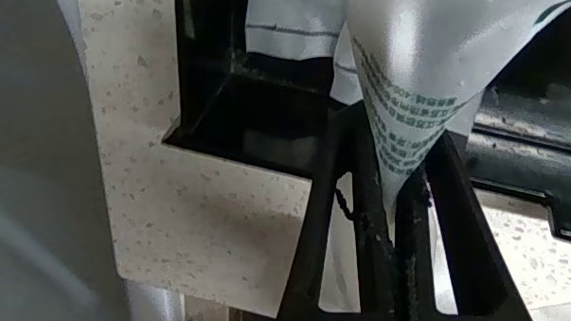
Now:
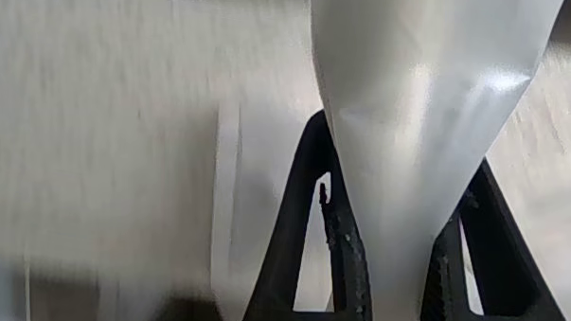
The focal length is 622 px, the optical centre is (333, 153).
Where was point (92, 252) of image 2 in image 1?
[216, 289]
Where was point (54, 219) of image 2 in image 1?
[189, 268]
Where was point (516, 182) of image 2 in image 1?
[540, 300]
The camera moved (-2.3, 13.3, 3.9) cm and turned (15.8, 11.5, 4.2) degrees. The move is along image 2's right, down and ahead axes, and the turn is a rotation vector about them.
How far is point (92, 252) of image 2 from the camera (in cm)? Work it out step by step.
Same point in image 1: (216, 289)
Lens distortion: small
With the camera's turn undone = (216, 289) rotated by (-15.8, -11.5, -4.2) degrees = (77, 517)
Disparity in y = 517 - 252 = 265 px
Pixels from centre = 517 - 153 = 364 px
Depth = (focal length * move down - pixels from centre * move ahead) / disparity = (622 * 13.3 - 364 * 3.9) / 265 = (8272.6 - 1419.6) / 265 = 6853 / 265 = 25.9 cm
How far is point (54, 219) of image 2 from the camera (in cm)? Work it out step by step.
Same point in image 1: (189, 268)
Lens distortion: small
With the camera's turn undone = (189, 268) rotated by (-15.8, -11.5, -4.2) degrees = (43, 495)
Disparity in y = 495 - 219 = 276 px
Pixels from centre = 495 - 153 = 342 px
Depth = (focal length * move down - pixels from centre * move ahead) / disparity = (622 * 13.3 - 342 * 3.9) / 276 = (8272.6 - 1333.8) / 276 = 6938.8 / 276 = 25.1 cm
